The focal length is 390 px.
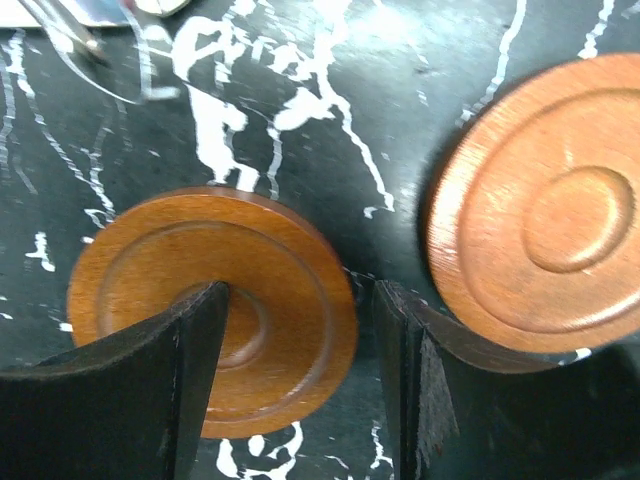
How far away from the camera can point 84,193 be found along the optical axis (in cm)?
14.1

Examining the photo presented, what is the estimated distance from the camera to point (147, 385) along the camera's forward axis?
7.6 cm

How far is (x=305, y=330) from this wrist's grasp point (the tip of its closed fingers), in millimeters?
17

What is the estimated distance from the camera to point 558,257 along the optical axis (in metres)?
0.147

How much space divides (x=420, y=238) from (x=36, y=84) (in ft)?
0.467

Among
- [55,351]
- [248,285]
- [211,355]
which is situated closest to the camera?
[211,355]

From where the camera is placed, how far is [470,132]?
12.6 centimetres

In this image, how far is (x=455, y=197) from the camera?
13.3cm

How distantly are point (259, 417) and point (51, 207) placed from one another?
0.117 m

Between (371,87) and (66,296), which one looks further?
(66,296)

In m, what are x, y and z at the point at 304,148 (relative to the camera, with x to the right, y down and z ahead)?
(-0.006, -0.033, 0.137)

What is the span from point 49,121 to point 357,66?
105 mm

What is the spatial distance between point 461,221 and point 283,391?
0.322ft

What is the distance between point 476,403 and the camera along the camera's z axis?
0.057 metres

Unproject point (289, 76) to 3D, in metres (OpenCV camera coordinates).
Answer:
(-0.010, -0.055, 0.128)

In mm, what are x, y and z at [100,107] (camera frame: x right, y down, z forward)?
(-74, -46, 131)

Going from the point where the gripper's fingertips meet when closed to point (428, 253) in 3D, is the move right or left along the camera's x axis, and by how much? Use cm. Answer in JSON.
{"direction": "right", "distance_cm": 4.7}

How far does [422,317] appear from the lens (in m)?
0.102

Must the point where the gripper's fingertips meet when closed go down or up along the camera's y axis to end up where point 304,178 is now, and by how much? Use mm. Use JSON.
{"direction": "up", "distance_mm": 40}

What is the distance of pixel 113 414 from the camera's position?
0.208ft

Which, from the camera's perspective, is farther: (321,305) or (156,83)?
(321,305)

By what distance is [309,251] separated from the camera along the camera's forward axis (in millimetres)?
140

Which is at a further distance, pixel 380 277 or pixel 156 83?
pixel 380 277

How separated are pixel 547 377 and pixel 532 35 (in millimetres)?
122

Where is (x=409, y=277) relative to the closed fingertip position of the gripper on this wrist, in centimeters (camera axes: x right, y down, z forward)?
(4.3, -0.3, 0.7)

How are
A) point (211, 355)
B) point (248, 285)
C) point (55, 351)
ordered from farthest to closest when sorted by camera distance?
point (55, 351) → point (248, 285) → point (211, 355)

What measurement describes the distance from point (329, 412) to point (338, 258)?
0.259ft
